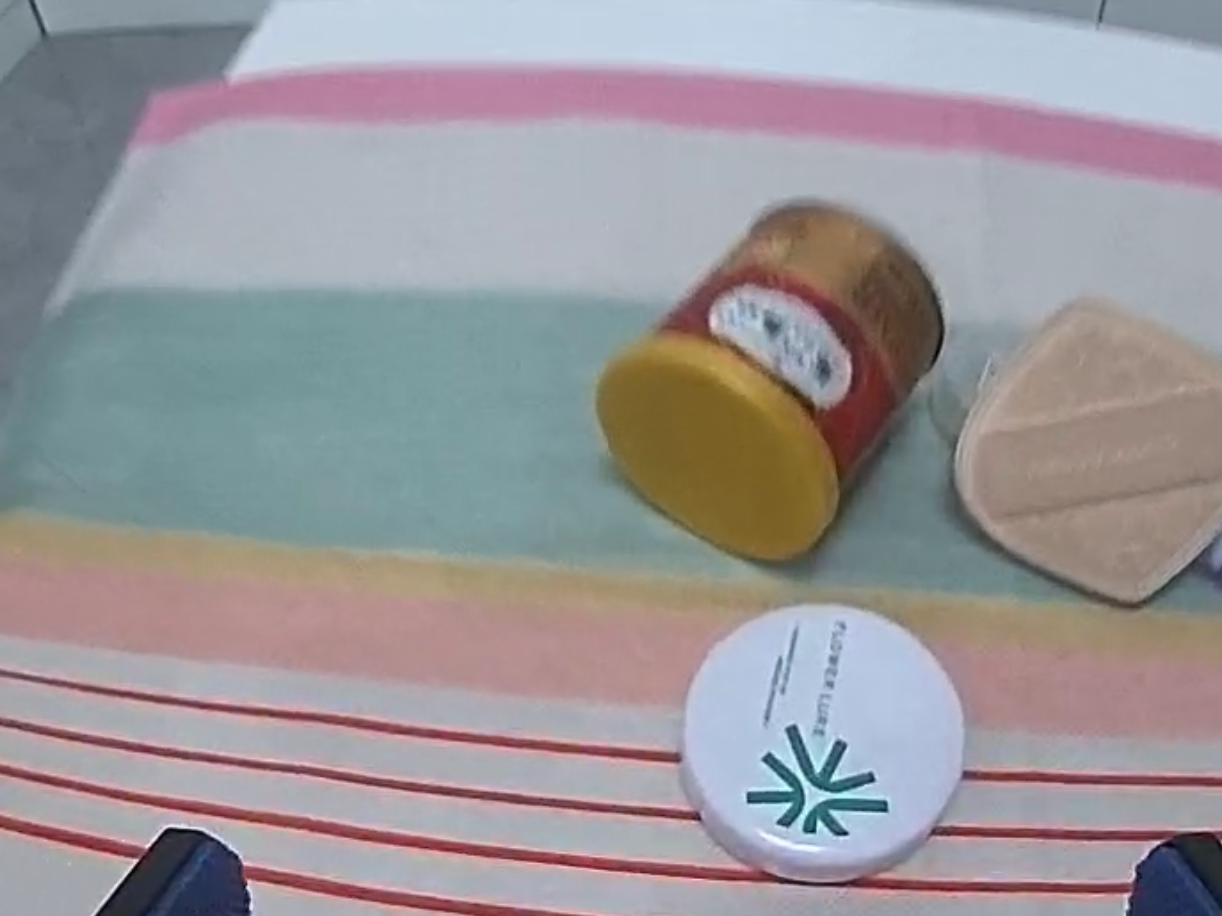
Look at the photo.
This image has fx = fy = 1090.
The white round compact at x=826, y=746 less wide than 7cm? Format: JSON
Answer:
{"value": true}
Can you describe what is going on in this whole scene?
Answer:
A few items rest on a colourful striped cloth: a gold and red container with a yellow lid lying on its side, a round white case with a green design, and a beige puff with a band across it. Two dark blue gripper tips poke in at the bottom corners.
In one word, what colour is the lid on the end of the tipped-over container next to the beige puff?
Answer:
Yellow
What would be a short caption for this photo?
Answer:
Small items on striped fabric
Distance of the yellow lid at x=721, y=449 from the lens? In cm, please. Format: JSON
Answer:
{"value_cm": 22.2}
